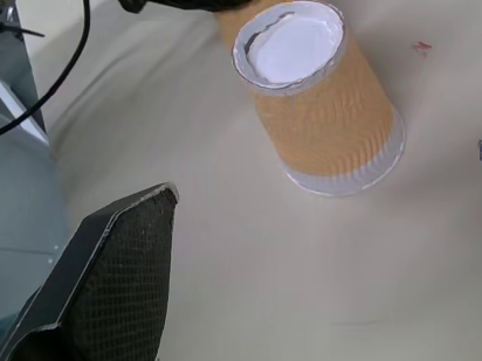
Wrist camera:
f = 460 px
**Question:** Need to know how long the tan-yellow tapered paper cup near (332,123) is before moving on. Give it in centimetres.
**Answer:** 10.1

**Question:** Tell me the width of the tan-yellow tapered paper cup near (332,123) in the real world. Give it in centimetres.
**Answer:** 5.7

**Question:** Range to the tan-yellow tapered paper cup near (332,123), in centimetres?
**Answer:** 20.8

